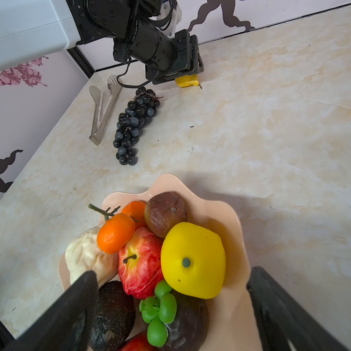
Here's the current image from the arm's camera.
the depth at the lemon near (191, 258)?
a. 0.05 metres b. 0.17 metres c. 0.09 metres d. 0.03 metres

b. 0.17 metres

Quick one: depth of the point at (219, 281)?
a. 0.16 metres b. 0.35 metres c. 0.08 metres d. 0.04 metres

a. 0.16 metres

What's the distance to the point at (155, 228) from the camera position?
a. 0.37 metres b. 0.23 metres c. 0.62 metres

b. 0.23 metres

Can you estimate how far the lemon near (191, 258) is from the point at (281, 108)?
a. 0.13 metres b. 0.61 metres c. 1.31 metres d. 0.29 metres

d. 0.29 metres

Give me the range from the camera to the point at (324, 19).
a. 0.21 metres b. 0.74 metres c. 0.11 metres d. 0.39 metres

d. 0.39 metres

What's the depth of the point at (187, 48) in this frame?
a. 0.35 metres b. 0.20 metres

a. 0.35 metres

